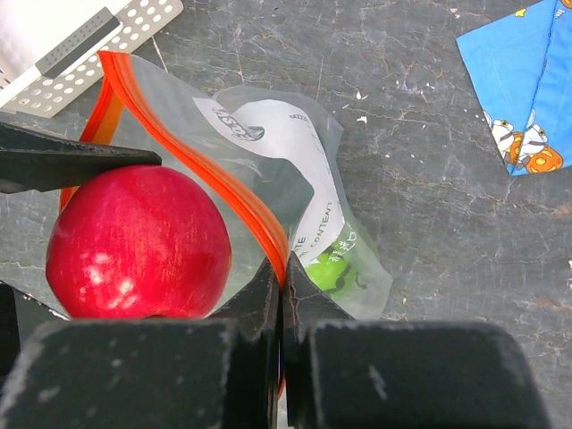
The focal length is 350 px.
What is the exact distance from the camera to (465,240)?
36.7 centimetres

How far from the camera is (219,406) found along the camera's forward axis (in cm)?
3.1

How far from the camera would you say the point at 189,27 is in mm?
367

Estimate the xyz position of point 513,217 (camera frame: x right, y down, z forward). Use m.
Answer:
(0.240, 0.002, 0.364)

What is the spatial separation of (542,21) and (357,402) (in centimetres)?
45.9

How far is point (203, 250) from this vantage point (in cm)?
14.2

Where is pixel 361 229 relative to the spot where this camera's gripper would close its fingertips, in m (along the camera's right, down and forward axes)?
(0.082, -0.002, 0.220)

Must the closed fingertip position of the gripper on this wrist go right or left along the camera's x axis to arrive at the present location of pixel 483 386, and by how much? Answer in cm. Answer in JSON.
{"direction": "right", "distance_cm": 1.9}

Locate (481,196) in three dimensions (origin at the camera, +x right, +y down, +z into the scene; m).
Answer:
(0.205, -0.020, 0.364)

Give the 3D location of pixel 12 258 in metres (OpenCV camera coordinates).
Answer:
(-0.309, 0.049, 0.391)

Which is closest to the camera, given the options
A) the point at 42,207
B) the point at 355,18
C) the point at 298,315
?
the point at 298,315

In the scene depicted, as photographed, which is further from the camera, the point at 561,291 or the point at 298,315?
the point at 561,291

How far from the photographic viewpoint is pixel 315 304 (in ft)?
0.29

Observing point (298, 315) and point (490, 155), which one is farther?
point (490, 155)

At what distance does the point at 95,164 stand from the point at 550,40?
0.43m

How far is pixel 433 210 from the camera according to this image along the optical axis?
1.204ft

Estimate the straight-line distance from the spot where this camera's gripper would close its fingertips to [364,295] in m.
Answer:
0.25

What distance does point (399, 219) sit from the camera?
1.211ft

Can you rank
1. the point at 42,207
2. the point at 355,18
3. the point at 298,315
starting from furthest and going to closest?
1. the point at 42,207
2. the point at 355,18
3. the point at 298,315

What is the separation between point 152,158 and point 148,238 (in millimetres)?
48

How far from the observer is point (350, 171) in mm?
368

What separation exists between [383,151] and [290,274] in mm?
285

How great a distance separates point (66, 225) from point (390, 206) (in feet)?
1.00

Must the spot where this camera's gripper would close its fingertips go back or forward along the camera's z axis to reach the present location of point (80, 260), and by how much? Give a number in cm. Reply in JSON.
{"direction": "back", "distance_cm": 2.2}

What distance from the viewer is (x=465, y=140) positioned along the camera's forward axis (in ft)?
1.19

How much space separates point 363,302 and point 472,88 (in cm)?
25.0
